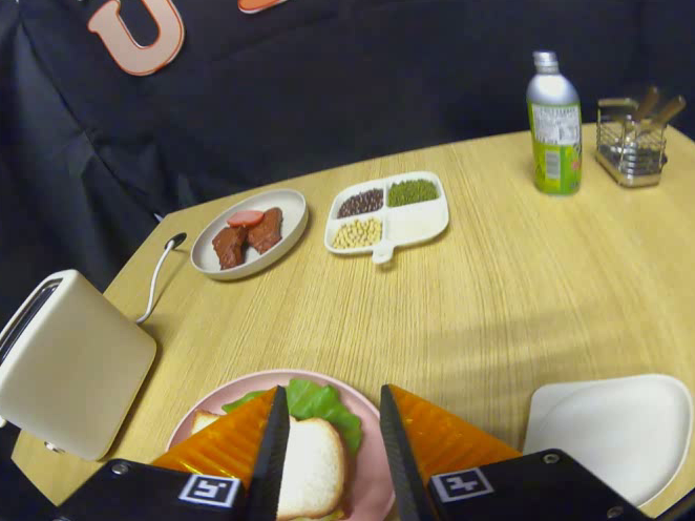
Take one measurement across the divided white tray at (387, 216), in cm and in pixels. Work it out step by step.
Actual size: about 16.2 cm
Edge pixels: (323, 234), (447, 205)
Apparent size = sqrt((447 - 323)^2 + (234 - 205)^2) = 127 px
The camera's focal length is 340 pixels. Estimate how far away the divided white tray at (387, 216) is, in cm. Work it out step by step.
Depth = focal length * actual size / apparent size = 340 * 16.2 / 127 = 43.4 cm
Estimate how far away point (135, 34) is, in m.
0.568
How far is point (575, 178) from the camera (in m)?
0.327
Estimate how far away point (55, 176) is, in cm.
77.2
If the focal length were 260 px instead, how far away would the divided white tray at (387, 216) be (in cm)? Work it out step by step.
Depth = focal length * actual size / apparent size = 260 * 16.2 / 127 = 33.2 cm
